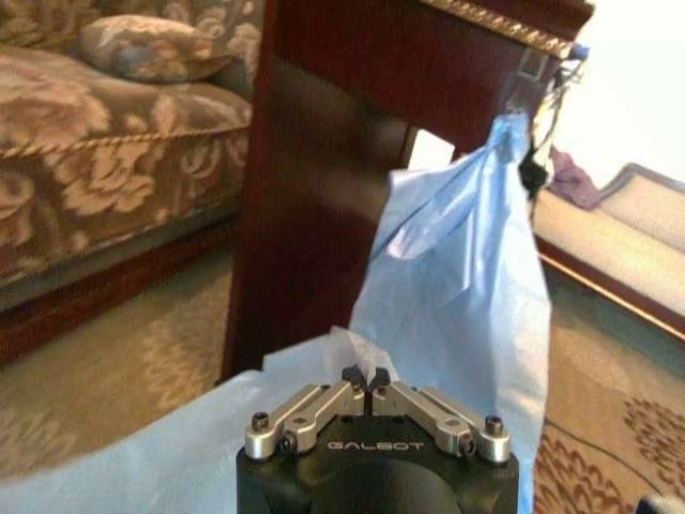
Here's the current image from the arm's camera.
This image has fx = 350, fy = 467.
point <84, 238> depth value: 68.8 centimetres
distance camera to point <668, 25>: 185.9 centimetres
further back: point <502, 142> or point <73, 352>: Point <73, 352>
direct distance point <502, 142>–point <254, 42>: 96.8 centimetres
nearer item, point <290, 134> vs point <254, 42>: Point <290, 134>
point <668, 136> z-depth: 195.2 centimetres
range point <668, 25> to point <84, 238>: 269.3 centimetres
